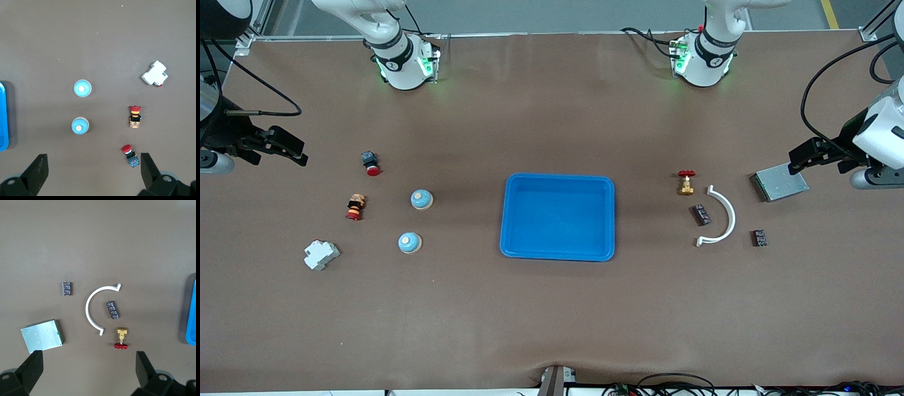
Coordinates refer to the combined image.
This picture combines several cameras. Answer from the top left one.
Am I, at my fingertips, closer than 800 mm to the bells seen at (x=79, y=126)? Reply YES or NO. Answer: YES
